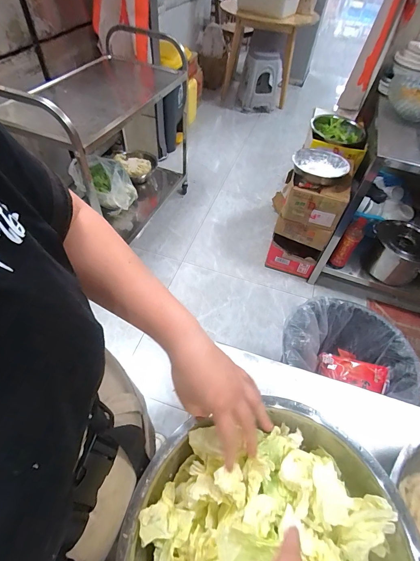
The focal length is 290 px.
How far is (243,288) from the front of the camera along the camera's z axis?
1707mm

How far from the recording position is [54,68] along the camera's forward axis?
159.5cm

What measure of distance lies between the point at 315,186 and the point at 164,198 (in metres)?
1.00

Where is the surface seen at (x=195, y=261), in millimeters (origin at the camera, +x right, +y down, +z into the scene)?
(-91, -120, 1811)

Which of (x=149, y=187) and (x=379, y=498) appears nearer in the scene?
(x=379, y=498)

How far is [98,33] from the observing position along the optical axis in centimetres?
173.5

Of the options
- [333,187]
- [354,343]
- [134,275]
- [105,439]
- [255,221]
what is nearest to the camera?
[105,439]

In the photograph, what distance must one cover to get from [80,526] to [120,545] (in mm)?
97

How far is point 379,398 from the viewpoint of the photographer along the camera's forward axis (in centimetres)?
55.0

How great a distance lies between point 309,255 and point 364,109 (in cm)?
100.5

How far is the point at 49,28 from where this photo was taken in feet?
4.99

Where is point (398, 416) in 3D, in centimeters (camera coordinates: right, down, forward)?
(35.3, 25.4, 53.8)

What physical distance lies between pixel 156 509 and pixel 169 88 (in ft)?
5.60

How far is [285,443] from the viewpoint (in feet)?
1.35

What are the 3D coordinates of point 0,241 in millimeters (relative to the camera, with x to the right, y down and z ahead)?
(-134, -25, 188)

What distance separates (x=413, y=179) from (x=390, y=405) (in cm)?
208.0

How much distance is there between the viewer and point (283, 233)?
5.077ft

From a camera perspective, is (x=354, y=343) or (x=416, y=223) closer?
(x=354, y=343)

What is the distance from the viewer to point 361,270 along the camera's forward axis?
1579mm

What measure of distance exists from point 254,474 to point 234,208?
1.89 meters

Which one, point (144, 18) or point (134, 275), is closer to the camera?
point (134, 275)

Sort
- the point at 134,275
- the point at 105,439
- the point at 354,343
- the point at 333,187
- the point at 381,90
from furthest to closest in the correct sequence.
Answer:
the point at 381,90 > the point at 333,187 > the point at 354,343 > the point at 134,275 > the point at 105,439

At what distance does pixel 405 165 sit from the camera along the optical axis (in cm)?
117.7
